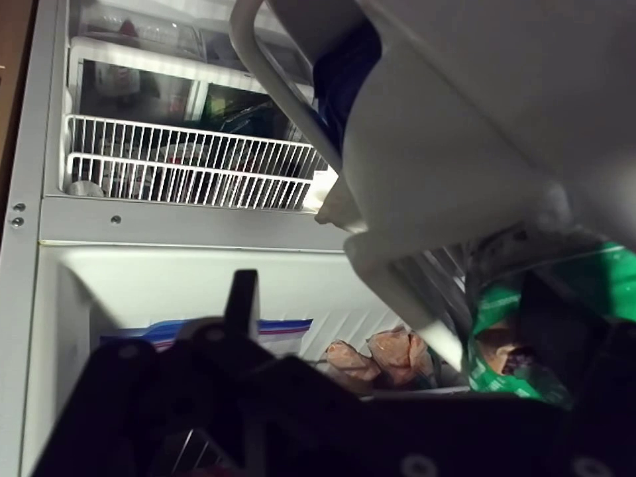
**Given 40 centimeters, is the blue strip near (x=285, y=327) nearer the camera than that? Format: JSON**
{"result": false}

**So how far is the blue strip near (x=285, y=327) from pixel (x=163, y=123)? In centimeters, please. Roughly is fine. Format: JSON**
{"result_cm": 99}

**Checking: how far is pixel (x=328, y=334) from my camera right now? In centimeters, please. Roughly is fine. Format: JSON**
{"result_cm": 70}

**What's the distance from my viewpoint to pixel (x=103, y=181)? In centimeters, please. Roughly is fine. Format: JSON**
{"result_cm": 91}

